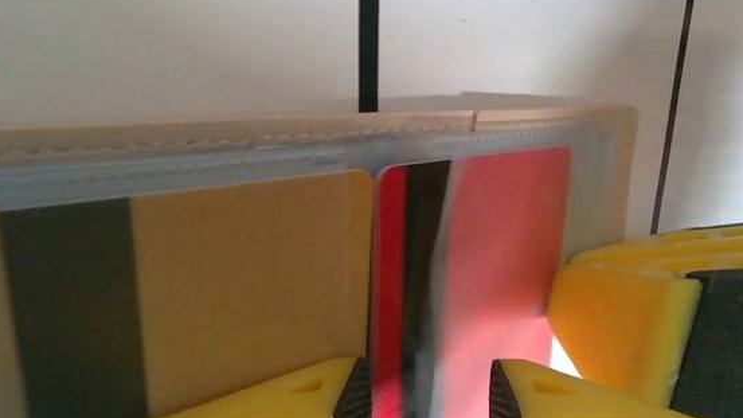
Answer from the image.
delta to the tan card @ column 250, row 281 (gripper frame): 1 in to the left, 1 in up, 0 in back
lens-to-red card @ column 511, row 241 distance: 5 in
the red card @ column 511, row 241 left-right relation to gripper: right
